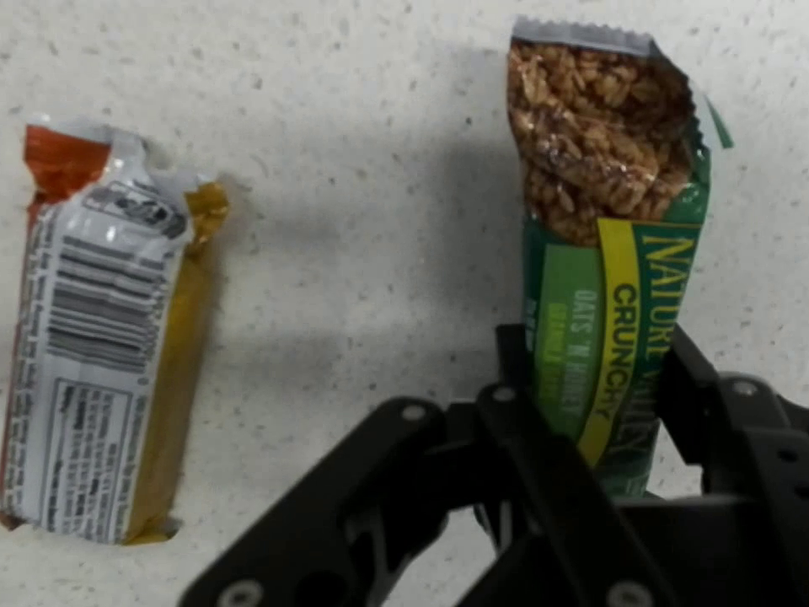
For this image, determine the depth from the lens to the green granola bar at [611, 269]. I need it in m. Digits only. 0.131
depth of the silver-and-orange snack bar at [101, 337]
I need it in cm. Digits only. 15.3
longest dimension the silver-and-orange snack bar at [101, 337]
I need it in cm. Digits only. 11.6
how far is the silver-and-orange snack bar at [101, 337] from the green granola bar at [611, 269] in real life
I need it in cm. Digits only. 12.5
